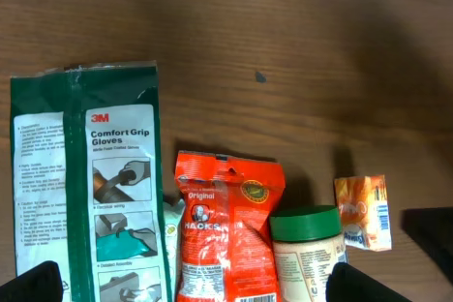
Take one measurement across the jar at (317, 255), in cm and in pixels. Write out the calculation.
Actual span ~ 6.2 cm
Endpoints: (276, 262), (345, 251)
Span in pixels = sqrt((345 - 276)**2 + (262 - 251)**2) = 70 px
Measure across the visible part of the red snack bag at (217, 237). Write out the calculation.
Actual span ~ 8.6 cm
Endpoints: (182, 237), (270, 237)
Span in pixels = 270 - 182 = 88 px
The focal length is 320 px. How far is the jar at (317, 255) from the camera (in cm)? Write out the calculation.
Distance from the camera = focal length * actual span / span in pixels = 320 * 6.2 / 70 = 28.3 cm
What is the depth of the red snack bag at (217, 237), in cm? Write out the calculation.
Distance from the camera = focal length * actual span / span in pixels = 320 * 8.6 / 88 = 31.3 cm
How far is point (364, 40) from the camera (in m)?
0.387
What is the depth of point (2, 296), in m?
0.072
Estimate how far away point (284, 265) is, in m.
0.291
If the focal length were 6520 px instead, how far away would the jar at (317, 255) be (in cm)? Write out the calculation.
Distance from the camera = focal length * actual span / span in pixels = 6520 * 6.2 / 70 = 577.5 cm
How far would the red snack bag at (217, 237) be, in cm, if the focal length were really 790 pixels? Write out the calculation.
Distance from the camera = focal length * actual span / span in pixels = 790 * 8.6 / 88 = 77.2 cm
